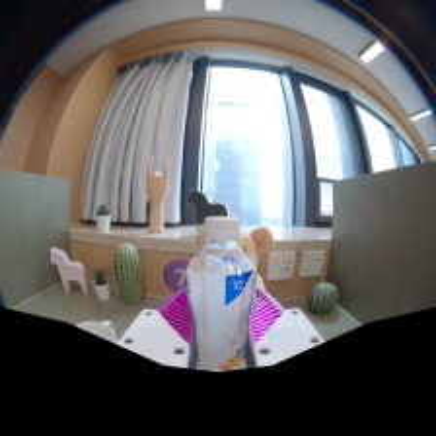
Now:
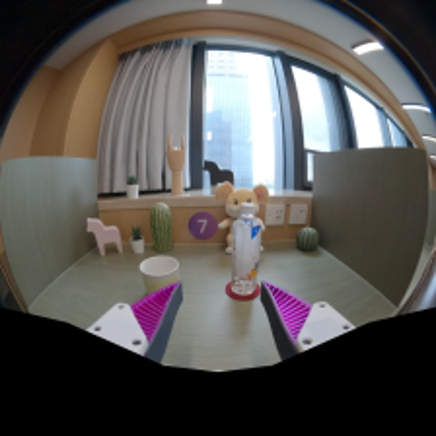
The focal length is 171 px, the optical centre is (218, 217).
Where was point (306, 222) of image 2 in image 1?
[322, 274]
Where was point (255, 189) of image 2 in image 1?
[253, 234]
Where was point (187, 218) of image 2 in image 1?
[163, 266]
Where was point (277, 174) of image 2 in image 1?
[285, 208]
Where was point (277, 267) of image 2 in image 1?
hidden
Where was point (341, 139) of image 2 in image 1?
[355, 166]
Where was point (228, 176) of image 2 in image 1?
[220, 210]
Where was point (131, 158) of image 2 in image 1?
[114, 183]
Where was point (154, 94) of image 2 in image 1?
[147, 111]
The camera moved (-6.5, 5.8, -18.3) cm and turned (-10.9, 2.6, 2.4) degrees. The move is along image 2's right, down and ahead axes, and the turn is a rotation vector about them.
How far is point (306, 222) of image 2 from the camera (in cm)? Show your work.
Same point in image 1: (322, 274)
Lens distortion: too large to triangulate
Estimated depth: about 71.4 cm
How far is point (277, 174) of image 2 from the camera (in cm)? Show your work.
Same point in image 1: (285, 208)
Lens distortion: small
Without the rotation = (285, 208) rotated by (10.9, -2.6, -2.4) degrees = (277, 172)
Shift in y = 172 - 174 = -2 px, too small to triangulate
Estimated depth: about 133.3 cm
